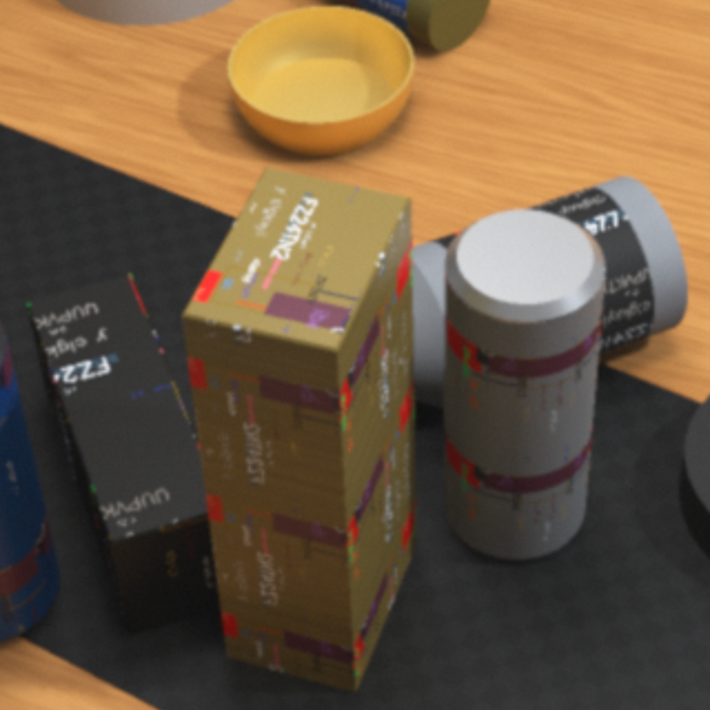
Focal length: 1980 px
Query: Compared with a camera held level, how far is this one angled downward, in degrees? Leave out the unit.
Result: 47
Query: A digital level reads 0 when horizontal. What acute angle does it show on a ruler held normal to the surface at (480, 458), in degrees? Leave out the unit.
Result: 0
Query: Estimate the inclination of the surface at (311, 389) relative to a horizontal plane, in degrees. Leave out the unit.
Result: 90
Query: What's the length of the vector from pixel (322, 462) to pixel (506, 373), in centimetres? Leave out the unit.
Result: 8
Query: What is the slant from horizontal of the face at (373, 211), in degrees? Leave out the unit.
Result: 0
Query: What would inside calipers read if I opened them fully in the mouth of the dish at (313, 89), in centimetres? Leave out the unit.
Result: 8
